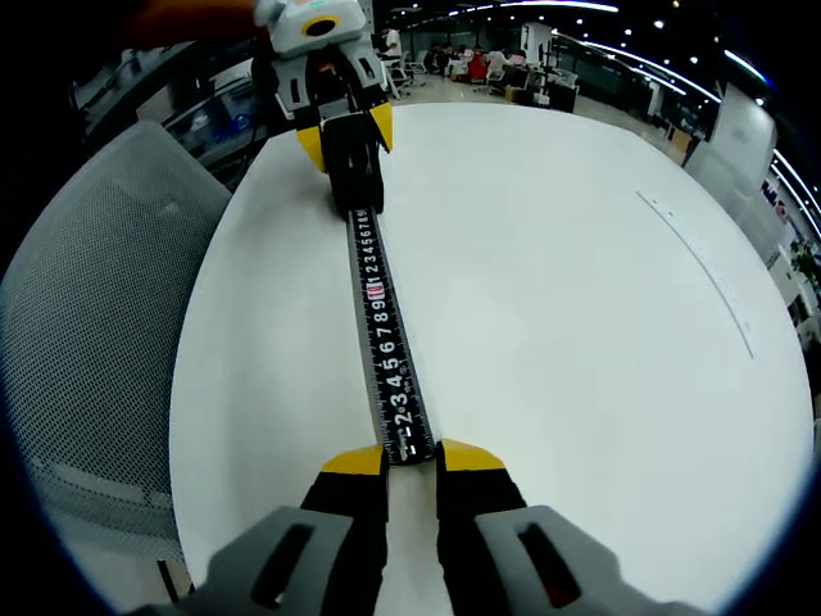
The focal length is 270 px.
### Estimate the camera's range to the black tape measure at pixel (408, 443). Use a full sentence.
The black tape measure at pixel (408, 443) appears at a camera distance of 112 mm.

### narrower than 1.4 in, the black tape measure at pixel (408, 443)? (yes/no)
Yes.

